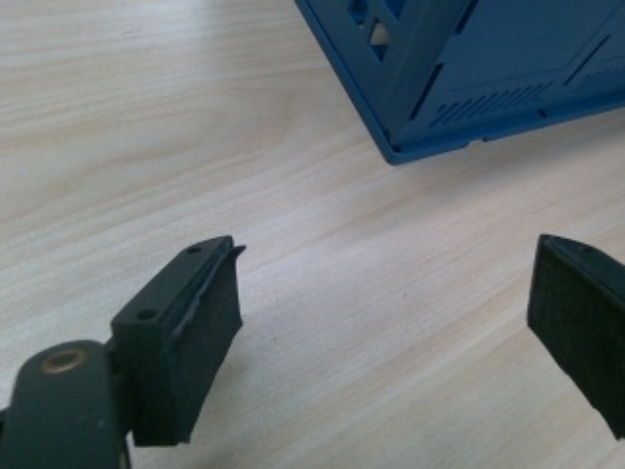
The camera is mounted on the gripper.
Not the pixel distance, the real one: how far is the point at 368,182 from the point at 223,448?
(A) 2 cm (B) 4 cm (C) 10 cm (D) 6 cm
C
How far off is the point at 223,448 from whoever took this picture?
(A) 11 cm (B) 21 cm
A
If I'm looking through this camera, how far away is the point at 139,114?
(A) 7 cm (B) 33 cm (C) 16 cm
C
Would the point at 291,45 be more than 30 cm from the camera in this shot?
(A) No (B) Yes
A
Estimate depth: the point at 368,182.
(A) 2 cm (B) 4 cm (C) 8 cm (D) 16 cm
D
Quick check: how far is the point at 448,325 from the point at 303,241?
(A) 6 cm (B) 9 cm (C) 15 cm
A
What distance is the point at 448,325 from the camera at?
(A) 46 cm (B) 8 cm (C) 14 cm (D) 25 cm
C
